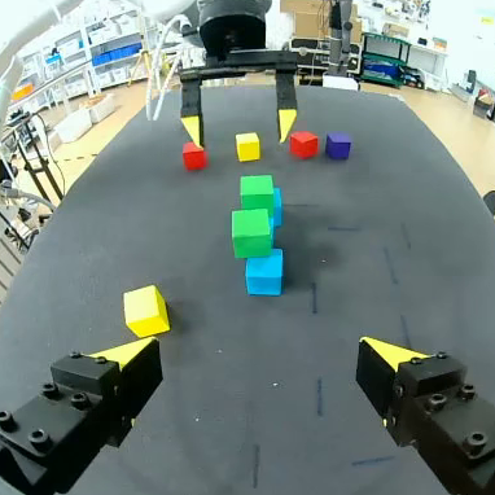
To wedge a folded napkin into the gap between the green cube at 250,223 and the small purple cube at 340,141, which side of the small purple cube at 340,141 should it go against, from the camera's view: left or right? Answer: left
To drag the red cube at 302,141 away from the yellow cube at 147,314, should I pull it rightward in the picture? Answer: yes
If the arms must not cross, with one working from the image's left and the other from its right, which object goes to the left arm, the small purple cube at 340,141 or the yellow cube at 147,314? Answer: the yellow cube
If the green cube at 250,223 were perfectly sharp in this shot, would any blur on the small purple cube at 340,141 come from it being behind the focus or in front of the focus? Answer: behind the focus
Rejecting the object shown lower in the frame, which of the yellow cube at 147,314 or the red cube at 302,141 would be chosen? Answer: the red cube
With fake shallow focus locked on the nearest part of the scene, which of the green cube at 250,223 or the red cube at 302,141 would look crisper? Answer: the green cube
